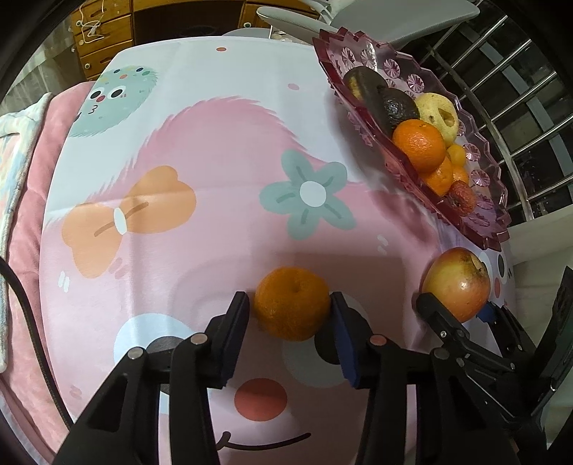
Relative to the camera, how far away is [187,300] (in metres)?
0.12

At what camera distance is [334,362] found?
131mm

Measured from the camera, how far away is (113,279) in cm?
10.5

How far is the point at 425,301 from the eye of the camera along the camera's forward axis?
0.14 metres

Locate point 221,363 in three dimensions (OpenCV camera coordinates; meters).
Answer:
(-0.023, 0.043, 0.068)

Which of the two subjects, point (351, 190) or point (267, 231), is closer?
point (267, 231)

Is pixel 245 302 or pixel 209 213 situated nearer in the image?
pixel 245 302

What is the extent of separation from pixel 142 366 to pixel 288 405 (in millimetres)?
100

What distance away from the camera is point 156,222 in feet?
0.40

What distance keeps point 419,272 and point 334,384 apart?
11.9 cm

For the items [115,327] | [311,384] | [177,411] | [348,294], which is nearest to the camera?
[177,411]

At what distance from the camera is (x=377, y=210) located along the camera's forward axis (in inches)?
6.70

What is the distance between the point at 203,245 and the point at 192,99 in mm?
133

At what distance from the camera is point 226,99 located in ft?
0.52

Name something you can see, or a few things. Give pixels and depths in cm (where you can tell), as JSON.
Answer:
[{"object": "plate", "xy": [358, 107], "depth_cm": 9.6}, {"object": "mandarin", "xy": [292, 303], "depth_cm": 10.1}, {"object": "black cable", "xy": [37, 343]}]

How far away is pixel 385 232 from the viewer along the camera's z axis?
0.548 feet

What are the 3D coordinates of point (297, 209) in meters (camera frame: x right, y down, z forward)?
(0.008, -0.023, 0.150)

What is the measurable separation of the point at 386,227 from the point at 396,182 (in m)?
0.05
